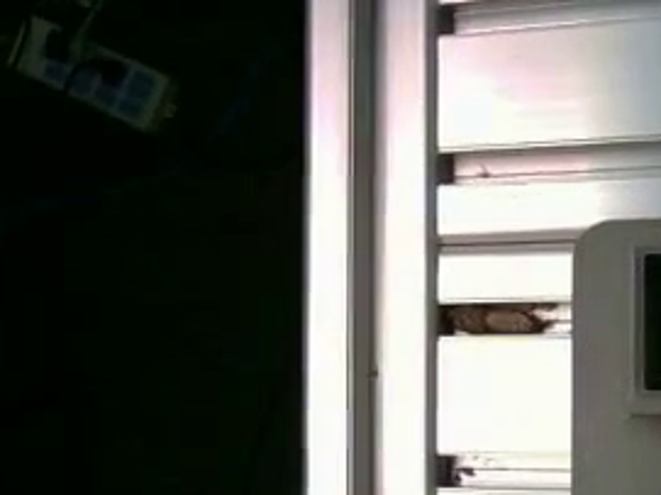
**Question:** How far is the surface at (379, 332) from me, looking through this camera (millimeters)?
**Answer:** 252

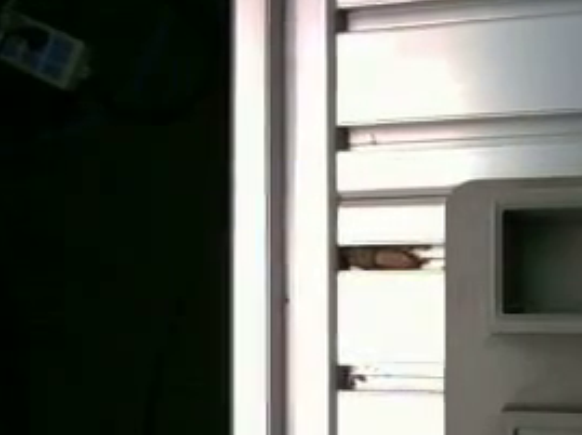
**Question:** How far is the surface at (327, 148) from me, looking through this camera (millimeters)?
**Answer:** 284

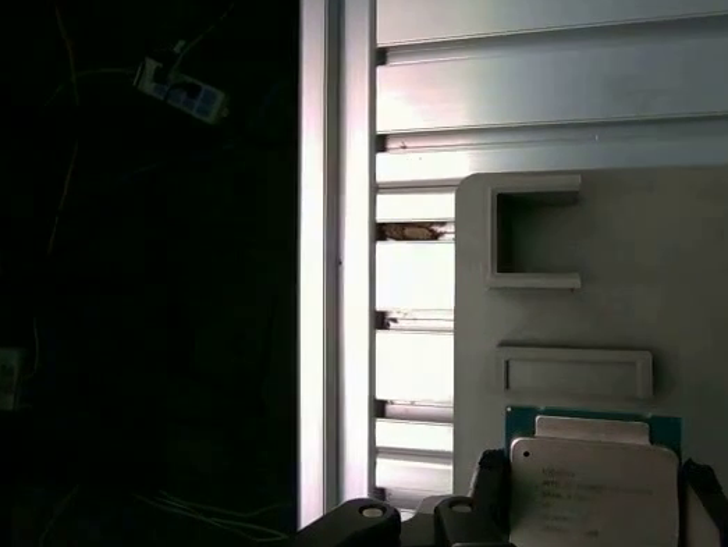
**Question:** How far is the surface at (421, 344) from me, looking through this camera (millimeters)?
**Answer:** 237

